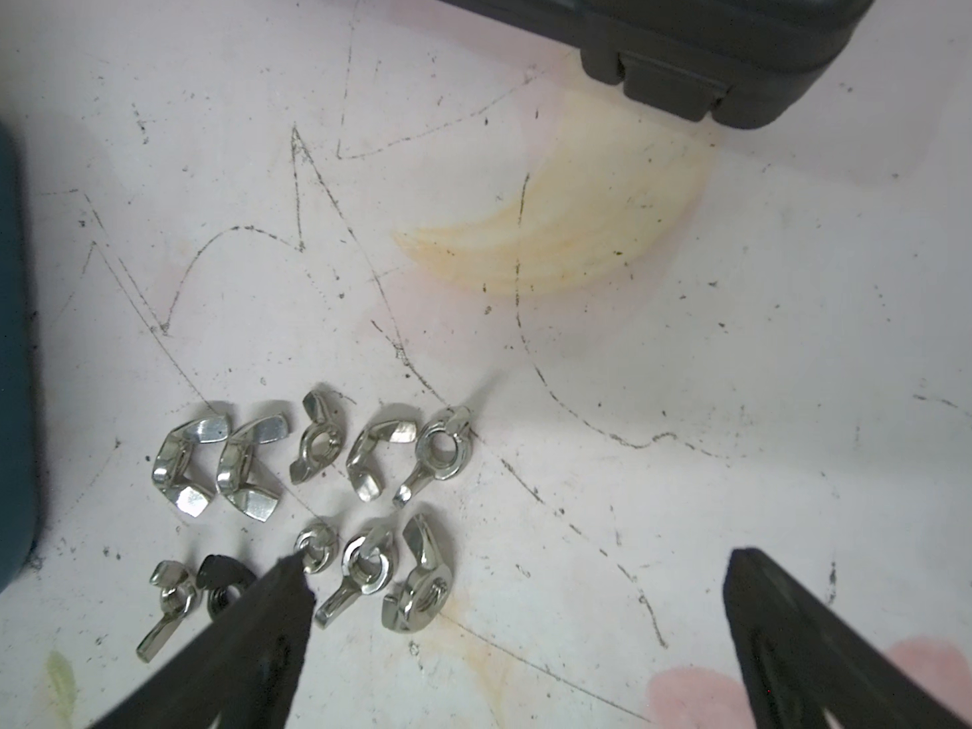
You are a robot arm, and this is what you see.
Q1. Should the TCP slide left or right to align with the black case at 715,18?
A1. right

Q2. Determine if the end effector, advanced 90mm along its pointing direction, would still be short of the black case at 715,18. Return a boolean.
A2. false

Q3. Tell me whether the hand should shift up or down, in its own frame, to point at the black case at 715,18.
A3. up

